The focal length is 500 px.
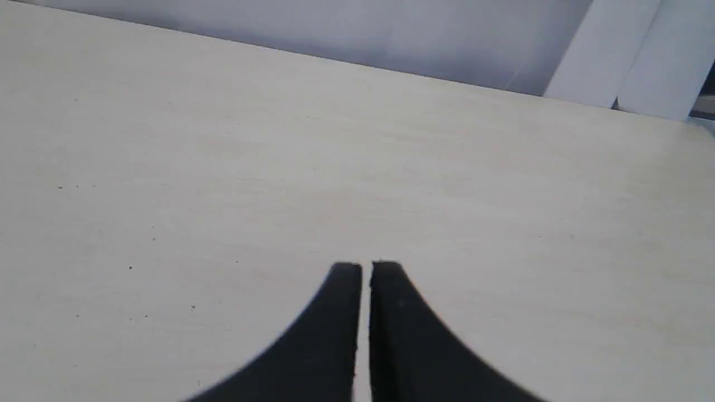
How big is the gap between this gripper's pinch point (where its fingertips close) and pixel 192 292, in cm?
23.0

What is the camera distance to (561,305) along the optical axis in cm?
37.3

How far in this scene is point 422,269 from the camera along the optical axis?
0.376 meters

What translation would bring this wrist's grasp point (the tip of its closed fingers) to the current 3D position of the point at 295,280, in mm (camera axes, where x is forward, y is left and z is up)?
(224, 46, -37)

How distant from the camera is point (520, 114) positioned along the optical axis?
651 mm

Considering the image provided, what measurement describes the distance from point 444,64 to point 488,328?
45.2 cm

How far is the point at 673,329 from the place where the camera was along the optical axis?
0.376 metres

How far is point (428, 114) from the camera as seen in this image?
0.600m

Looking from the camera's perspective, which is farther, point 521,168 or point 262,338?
point 521,168

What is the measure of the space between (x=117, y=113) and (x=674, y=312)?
0.510 m

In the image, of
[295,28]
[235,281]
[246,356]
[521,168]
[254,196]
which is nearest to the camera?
[246,356]

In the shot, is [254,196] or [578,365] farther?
[254,196]

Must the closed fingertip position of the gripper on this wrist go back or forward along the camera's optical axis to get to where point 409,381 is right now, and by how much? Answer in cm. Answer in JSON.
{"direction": "back", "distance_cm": 5.3}

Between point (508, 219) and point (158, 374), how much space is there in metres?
0.311

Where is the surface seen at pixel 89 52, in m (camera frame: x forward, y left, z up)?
(0.569, 0.304, 0.155)

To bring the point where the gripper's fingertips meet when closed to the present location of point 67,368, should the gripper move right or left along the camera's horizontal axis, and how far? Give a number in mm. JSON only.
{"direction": "left", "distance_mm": 156}

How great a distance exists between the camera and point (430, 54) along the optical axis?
2.282 feet

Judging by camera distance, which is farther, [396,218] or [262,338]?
[396,218]

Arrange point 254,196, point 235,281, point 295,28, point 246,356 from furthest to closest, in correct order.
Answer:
point 295,28 > point 254,196 > point 235,281 > point 246,356

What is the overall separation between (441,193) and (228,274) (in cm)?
21.5

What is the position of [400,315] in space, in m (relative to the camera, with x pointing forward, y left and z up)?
(0.089, -0.008, -0.023)

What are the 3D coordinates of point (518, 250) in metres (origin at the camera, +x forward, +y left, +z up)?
(0.417, -0.133, -0.051)

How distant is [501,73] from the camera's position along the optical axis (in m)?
0.703

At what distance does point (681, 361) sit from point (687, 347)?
0.74 inches

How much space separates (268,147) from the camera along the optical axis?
0.478 m

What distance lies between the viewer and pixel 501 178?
50.9 centimetres

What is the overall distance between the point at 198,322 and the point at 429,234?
195 mm
